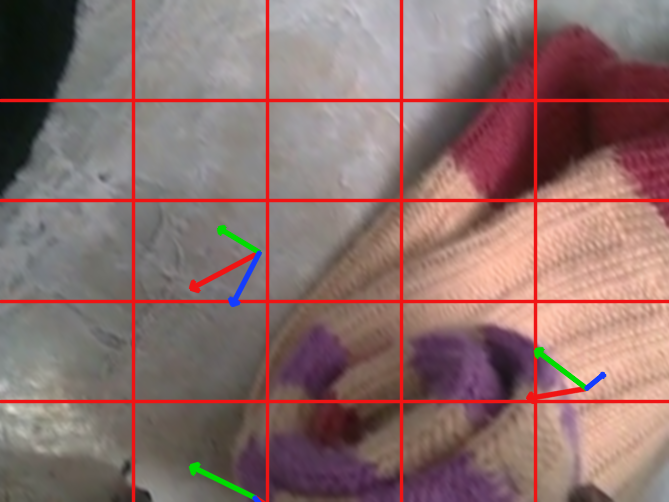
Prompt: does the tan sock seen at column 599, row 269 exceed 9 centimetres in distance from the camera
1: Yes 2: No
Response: 1

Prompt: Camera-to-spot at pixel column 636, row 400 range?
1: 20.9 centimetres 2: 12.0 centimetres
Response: 2

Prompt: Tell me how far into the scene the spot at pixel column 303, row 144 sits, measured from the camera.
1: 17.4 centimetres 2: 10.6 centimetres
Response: 2

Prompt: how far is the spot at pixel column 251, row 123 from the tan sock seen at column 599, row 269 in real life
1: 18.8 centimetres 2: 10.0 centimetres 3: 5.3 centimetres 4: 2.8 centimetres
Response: 3

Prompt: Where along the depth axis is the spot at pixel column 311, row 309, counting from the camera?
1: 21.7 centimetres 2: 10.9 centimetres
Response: 2

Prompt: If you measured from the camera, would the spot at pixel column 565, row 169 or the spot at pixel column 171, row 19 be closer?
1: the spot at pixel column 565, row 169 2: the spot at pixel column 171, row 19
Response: 2

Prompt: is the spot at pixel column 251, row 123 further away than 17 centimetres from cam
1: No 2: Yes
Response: 1

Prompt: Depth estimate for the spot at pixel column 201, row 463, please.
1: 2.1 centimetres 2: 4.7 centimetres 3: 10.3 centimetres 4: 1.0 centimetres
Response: 3

